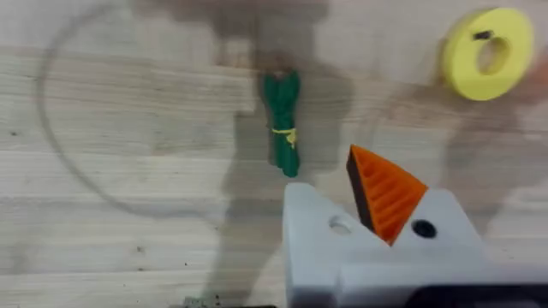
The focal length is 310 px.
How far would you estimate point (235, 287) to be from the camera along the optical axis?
0.363 metres

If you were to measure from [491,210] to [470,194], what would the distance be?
1.72 inches

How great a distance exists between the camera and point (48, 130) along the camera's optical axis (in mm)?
287

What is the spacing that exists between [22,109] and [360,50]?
0.323 metres

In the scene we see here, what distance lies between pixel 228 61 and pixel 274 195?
14.8cm

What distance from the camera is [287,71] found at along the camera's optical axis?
1.018 ft

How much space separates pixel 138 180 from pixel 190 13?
16.8 cm

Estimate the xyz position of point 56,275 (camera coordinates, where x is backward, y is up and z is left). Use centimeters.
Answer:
(-32.3, -12.2, 22.3)

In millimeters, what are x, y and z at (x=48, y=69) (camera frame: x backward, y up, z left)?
(-274, 77, 196)

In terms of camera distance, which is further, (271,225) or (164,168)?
(271,225)

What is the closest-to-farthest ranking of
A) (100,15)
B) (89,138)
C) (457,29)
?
(100,15) → (89,138) → (457,29)

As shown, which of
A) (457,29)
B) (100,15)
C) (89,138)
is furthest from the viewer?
(457,29)

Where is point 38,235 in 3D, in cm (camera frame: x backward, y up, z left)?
(-31.0, -7.8, 23.1)

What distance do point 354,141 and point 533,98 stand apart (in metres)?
0.225

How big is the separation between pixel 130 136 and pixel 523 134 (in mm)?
450

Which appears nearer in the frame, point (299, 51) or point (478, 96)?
point (299, 51)

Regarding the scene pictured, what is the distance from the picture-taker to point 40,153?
0.955 feet

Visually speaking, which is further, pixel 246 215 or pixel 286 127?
pixel 246 215

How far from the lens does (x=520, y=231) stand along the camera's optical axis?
41.7 centimetres

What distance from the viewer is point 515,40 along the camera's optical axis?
1.084ft

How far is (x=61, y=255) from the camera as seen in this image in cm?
31.9

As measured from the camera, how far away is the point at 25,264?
31.5cm

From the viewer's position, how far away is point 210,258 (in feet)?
1.143
